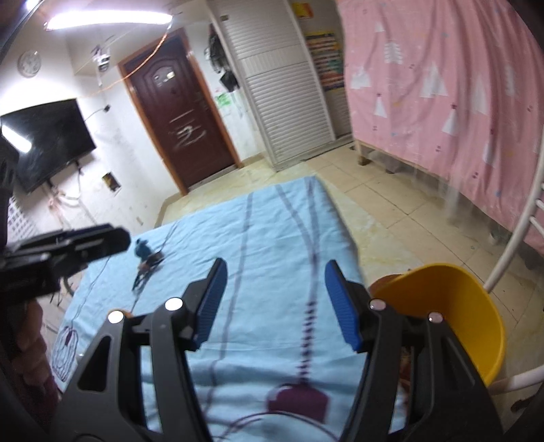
1. What's the distance between the blue tablecloth at 272,221 and pixel 235,180? Roughly is fine.
220 centimeters.
2. Where along the depth axis is the blue tablecloth at 272,221, counting from the camera? Roughly is fine.
27 centimeters.
3. What is the distance between the camera and pixel 235,180? Roughly is fine.
239 centimeters.
4. Which one is closer to the lens, pixel 295,100 or the brown door at 180,112, in this image?
Pixel 295,100.
5. depth from camera for pixel 415,312
Roughly is fine.
29 centimeters.
6. Please tell me whether pixel 184,334 or pixel 229,188 is farther from the camera.
Pixel 229,188.
